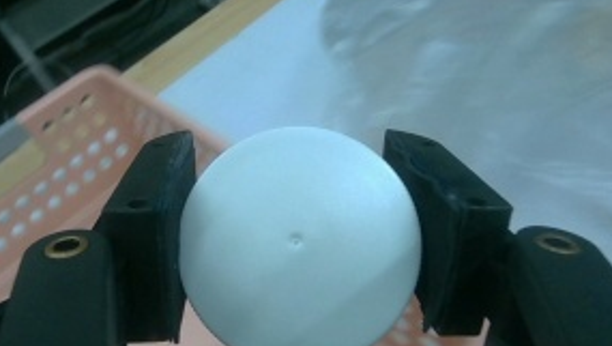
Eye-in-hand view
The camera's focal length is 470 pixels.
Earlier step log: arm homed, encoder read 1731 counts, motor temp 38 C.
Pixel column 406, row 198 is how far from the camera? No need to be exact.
9 centimeters

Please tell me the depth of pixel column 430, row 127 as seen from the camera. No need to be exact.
33 centimeters

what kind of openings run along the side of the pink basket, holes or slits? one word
Holes

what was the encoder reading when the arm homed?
1731 counts

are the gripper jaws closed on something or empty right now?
They're closed around a round white object.

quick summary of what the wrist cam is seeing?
A black two-jaw gripper holds a round white object with a small dimple above a pink plastic basket, with a pale sheet and a wooden surface behind.

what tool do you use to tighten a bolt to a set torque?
A torque wrench

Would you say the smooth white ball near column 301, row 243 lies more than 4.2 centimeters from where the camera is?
yes

